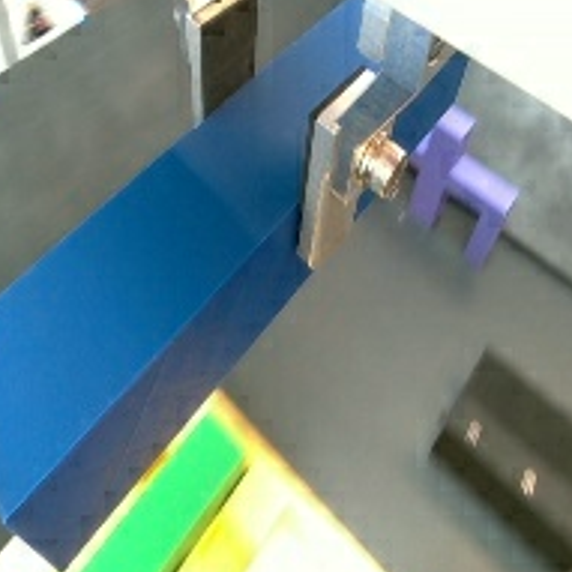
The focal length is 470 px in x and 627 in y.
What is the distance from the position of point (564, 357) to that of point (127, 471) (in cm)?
48.3

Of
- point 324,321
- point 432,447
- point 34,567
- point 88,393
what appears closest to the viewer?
point 88,393

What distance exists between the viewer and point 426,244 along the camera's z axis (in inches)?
21.47

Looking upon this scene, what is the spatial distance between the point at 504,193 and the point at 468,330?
0.361 feet

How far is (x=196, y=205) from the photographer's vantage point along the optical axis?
0.136 m

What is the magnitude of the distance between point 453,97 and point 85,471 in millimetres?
196

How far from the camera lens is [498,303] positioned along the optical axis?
0.514m

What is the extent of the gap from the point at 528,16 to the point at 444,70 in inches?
5.45

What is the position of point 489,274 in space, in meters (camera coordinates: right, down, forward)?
(0.220, -0.010, 0.532)

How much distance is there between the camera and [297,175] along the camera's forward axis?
0.146m

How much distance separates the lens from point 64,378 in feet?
0.352

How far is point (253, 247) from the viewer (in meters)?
0.131

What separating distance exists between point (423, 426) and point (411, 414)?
13 millimetres

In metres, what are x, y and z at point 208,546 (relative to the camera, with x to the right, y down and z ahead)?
(-0.054, 0.136, 0.324)

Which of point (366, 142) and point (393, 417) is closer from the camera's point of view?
point (366, 142)

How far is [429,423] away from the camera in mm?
443

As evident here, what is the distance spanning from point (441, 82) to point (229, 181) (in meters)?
0.104

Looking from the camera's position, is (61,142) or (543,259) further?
(543,259)

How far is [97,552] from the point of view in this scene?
0.287m

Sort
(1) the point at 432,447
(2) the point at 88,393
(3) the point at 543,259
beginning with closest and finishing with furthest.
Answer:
(2) the point at 88,393 < (1) the point at 432,447 < (3) the point at 543,259

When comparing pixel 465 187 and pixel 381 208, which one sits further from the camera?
pixel 381 208

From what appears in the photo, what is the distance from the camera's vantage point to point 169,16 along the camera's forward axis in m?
0.467

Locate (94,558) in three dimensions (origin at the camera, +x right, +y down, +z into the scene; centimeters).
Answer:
(-12.1, 12.9, 28.6)
